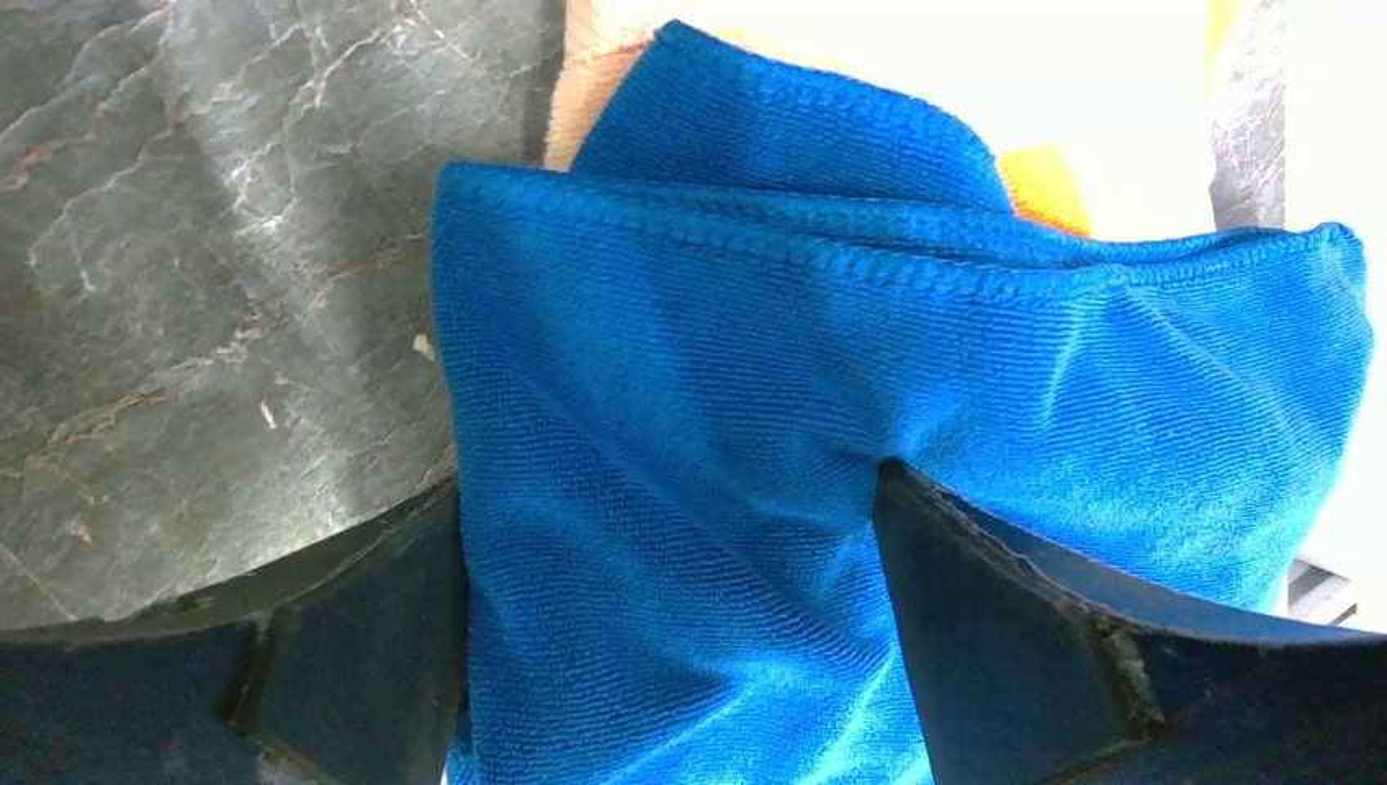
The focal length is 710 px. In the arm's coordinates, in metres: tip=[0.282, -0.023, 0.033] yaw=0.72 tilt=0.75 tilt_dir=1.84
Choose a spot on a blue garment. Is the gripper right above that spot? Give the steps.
Blue garment: pixel (753, 309)
Where the gripper would land: (682, 474)
Offset right in the picture ≈ 0.003 m
Offset up in the picture ≈ 0.037 m
Picture right, in the arm's axes = (cos(yaw), sin(yaw)) = (cos(0.72), sin(0.72)) = (0.752, 0.659)
Picture up, in the arm's axes = (-sin(yaw), cos(yaw)) = (-0.659, 0.752)
Move = offset right · picture right + offset up · picture up = 0.003 · (0.752, 0.659) + 0.037 · (-0.659, 0.752) = (-0.022, 0.030) m
Target = tip + move = (0.282, -0.023) + (-0.022, 0.030) = (0.260, 0.007) m
Distance to move = √((-0.022)² + 0.030²) = 0.037 m
Lined up (within 0.02 m)? 0.037 ≥ 0.02, so no
